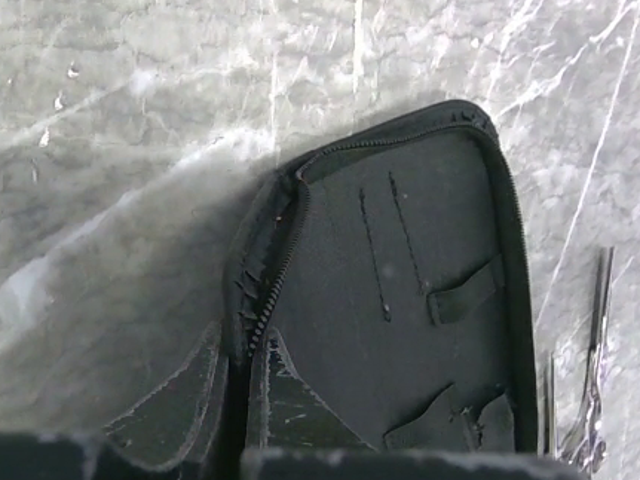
Which of the point at (404,250) and the point at (618,404) is the camera farther from?
point at (618,404)
What's the depth of the point at (224,406) in this frame (millimetres)? Digits only.
91
Camera distance of the point at (118,234) (millimetres)? Digits only.
165
Is the point at (229,235) set back farther from the camera than the point at (43,327)?
yes
The point at (391,121) is how far from the camera (millimetres)? Digits only.
227
Distance between the point at (118,234) and the point at (224,406) please
(in millimetres) Digits only.
90
